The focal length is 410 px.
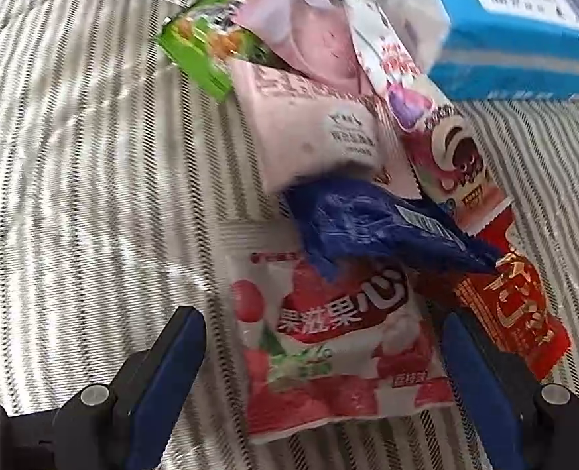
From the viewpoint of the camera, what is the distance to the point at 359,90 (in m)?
0.16

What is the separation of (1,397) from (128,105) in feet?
0.42

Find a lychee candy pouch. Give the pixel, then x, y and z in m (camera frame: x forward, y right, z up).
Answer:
[333,345], at (0.119, 0.013, -0.033)

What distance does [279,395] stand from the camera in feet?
0.37

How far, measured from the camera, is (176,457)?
11.7 centimetres

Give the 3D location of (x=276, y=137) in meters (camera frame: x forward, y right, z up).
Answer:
(0.129, -0.004, 0.031)

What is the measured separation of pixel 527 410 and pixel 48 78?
0.22 m

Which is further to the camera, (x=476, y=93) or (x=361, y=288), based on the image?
(x=476, y=93)

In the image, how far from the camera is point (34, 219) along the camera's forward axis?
0.14m

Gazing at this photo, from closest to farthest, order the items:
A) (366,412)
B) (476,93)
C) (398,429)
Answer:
(366,412)
(398,429)
(476,93)

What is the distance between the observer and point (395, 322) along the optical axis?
4.77 inches

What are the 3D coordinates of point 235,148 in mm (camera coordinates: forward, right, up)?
(159, -22, 34)

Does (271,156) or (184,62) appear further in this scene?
(184,62)

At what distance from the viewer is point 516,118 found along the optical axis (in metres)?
0.19

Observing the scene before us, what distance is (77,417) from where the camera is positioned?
0.07 metres

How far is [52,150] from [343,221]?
0.12m

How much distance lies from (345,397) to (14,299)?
0.12 meters

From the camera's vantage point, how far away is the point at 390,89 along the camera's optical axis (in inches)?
5.81
